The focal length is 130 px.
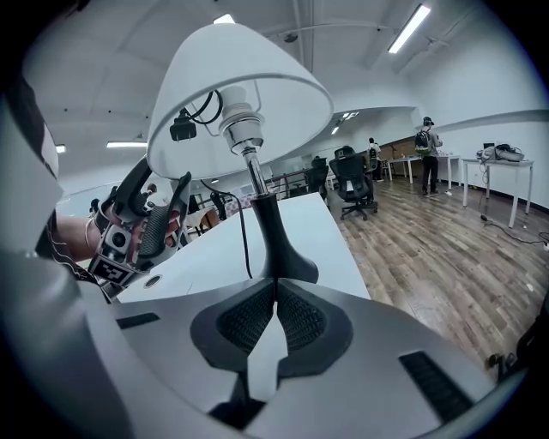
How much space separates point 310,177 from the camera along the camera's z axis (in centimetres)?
227.5

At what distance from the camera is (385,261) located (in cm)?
92.9

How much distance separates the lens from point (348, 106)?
2355mm

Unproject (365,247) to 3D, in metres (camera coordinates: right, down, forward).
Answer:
(0.958, 0.332, 1.211)

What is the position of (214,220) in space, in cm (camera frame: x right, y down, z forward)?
(-179.7, 13.1, 361.0)

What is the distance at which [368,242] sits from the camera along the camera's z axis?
127.2cm

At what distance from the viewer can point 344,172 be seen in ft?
5.932

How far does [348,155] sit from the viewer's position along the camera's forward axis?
65.17 inches

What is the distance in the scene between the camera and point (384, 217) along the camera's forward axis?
5.267 feet

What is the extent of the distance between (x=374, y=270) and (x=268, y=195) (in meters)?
1.228

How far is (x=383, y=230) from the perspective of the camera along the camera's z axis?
4.448 feet

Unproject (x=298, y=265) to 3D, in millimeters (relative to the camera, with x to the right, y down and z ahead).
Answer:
(32, 71, 179)

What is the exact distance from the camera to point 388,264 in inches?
35.04
